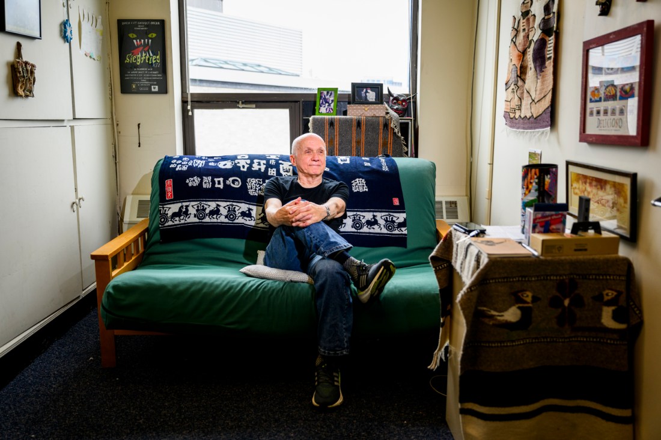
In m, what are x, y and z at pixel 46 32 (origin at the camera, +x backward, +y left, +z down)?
(-2.69, 1.37, -0.91)

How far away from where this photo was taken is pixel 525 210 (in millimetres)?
1785

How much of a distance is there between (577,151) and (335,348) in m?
1.18

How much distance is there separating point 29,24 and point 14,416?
168cm

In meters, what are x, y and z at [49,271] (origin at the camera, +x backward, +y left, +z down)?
(-2.69, 1.36, 0.25)

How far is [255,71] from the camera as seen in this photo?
3.81m

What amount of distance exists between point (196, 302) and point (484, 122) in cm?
200

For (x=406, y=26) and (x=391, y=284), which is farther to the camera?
(x=406, y=26)

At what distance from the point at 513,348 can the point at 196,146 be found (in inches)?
110

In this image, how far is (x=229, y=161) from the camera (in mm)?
2902

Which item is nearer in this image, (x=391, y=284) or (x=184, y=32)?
(x=391, y=284)

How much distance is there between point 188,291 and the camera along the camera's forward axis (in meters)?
2.24

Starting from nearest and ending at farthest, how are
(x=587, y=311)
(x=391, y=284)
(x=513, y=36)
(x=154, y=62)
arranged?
1. (x=587, y=311)
2. (x=391, y=284)
3. (x=513, y=36)
4. (x=154, y=62)

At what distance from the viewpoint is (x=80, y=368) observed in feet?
7.99

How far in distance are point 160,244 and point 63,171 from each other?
64cm

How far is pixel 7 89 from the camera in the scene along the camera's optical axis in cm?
236

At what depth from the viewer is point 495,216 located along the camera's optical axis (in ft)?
10.2

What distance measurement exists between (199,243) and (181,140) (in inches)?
47.1

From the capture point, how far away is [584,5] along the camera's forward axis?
2.04 metres

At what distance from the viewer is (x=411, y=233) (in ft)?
9.16

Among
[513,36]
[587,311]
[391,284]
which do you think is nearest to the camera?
[587,311]

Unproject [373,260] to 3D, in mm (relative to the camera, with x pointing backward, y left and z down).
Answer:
(-2709, -209, 198)

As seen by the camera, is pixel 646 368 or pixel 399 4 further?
pixel 399 4
